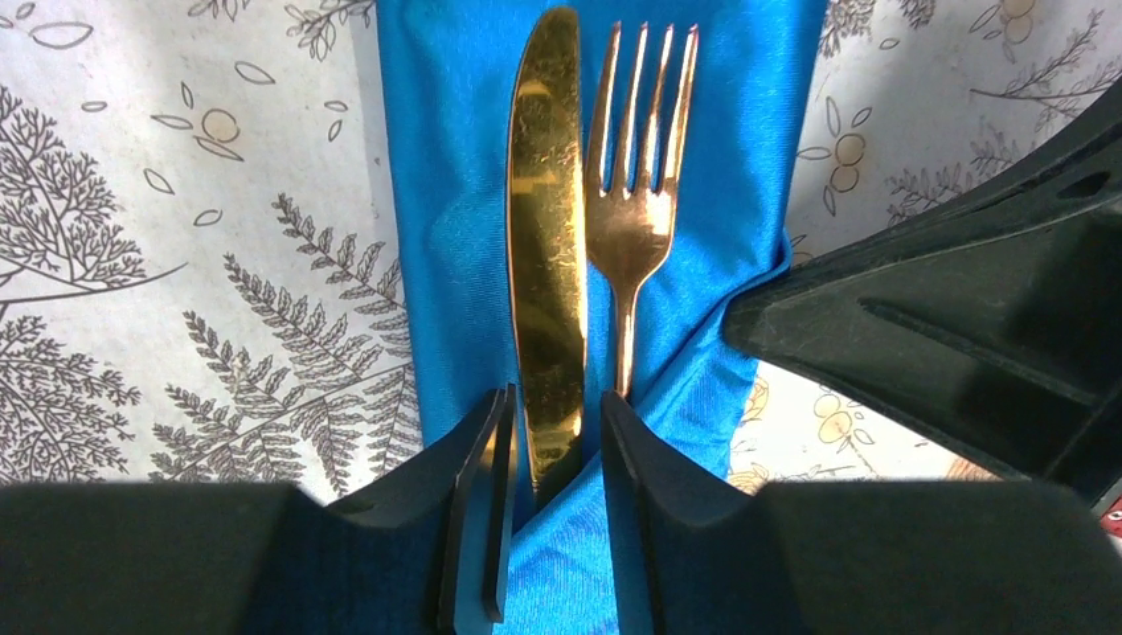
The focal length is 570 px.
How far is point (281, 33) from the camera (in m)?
0.124
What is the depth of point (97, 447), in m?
0.145
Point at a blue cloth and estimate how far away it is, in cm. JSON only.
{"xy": [450, 40], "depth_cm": 12.1}
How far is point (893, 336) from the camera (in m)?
0.140
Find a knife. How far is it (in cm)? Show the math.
Position in the image: (547, 267)
Edge pixels: (509, 259), (585, 256)
Span in pixels = sqrt((585 - 509)^2 + (259 - 256)^2) = 76 px
True span: about 1.8 cm
Depth = focal length * true span / span in pixels = 570 * 1.8 / 76 = 13.5 cm
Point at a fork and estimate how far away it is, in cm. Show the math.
Position in the image: (629, 212)
Edge pixels: (586, 202), (675, 213)
Span in pixels = sqrt((675 - 586)^2 + (213 - 202)^2) = 90 px
True span: about 2.2 cm
Depth = focal length * true span / span in pixels = 570 * 2.2 / 90 = 13.9 cm
